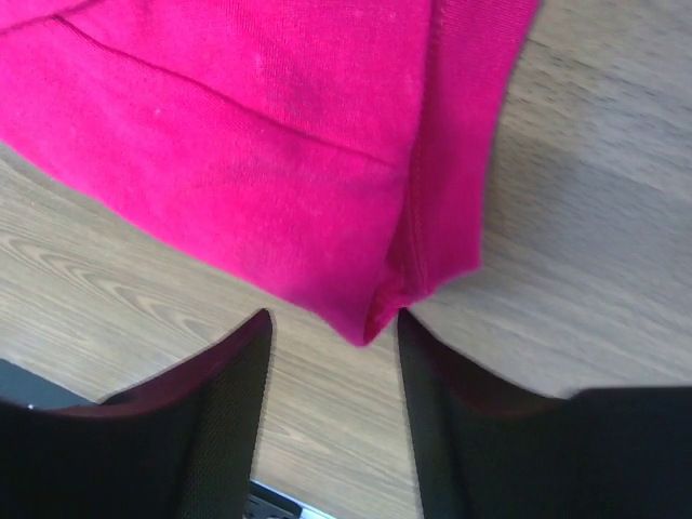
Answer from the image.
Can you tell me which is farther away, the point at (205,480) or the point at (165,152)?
point at (165,152)
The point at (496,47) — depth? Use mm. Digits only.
98
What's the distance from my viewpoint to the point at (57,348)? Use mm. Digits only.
315
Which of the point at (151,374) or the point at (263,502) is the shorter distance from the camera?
point at (151,374)
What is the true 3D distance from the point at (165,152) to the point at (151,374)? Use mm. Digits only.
202
